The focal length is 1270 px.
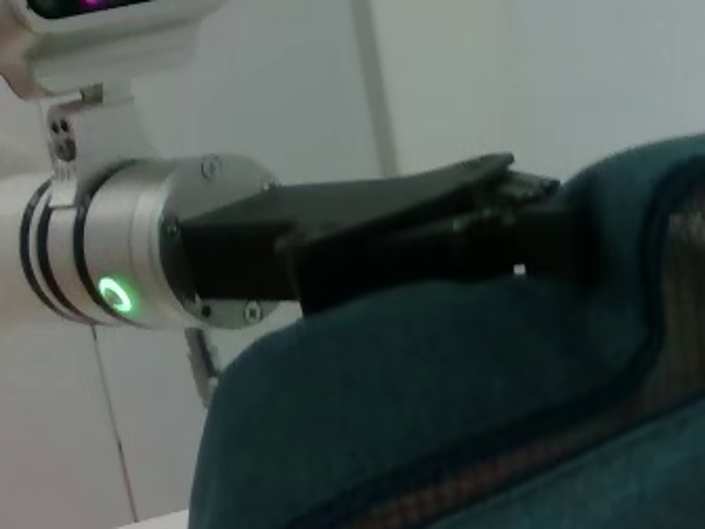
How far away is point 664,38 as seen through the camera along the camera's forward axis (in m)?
0.839

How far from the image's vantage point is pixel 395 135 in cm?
132.7

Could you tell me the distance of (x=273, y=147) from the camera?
51.96 inches

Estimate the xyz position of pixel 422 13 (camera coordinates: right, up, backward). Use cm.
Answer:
(6.6, 23.6, -119.7)

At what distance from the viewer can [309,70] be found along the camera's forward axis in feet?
4.330

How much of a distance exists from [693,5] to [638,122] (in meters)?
0.114

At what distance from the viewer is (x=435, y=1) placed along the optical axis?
1167mm

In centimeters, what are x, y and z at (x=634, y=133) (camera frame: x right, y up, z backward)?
(20.2, 9.5, -90.0)

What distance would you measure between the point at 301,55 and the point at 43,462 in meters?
0.492

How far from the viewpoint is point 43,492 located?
1340 mm

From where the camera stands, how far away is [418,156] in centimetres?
128.7

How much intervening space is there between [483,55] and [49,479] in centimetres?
63.0

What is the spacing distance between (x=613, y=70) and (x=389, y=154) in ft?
1.512

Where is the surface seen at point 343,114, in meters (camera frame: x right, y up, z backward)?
(-0.010, 0.157, -1.334)

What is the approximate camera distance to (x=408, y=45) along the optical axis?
4.087ft

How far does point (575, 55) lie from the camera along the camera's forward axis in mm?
954
